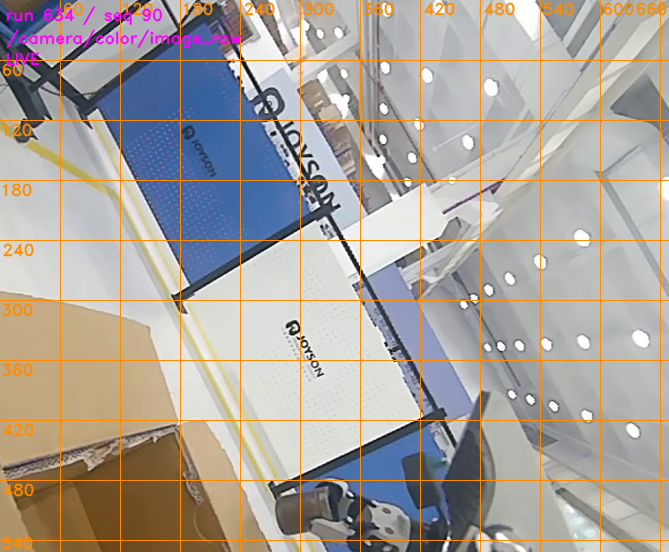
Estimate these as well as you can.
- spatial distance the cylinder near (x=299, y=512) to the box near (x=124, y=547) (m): 0.22
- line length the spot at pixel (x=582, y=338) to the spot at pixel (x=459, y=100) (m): 3.46
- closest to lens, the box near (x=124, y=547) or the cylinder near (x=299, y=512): box
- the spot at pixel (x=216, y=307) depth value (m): 3.39
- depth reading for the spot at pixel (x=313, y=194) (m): 3.51
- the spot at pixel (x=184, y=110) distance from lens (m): 3.49
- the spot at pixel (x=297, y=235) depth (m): 3.35
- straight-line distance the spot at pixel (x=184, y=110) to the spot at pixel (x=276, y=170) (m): 0.74
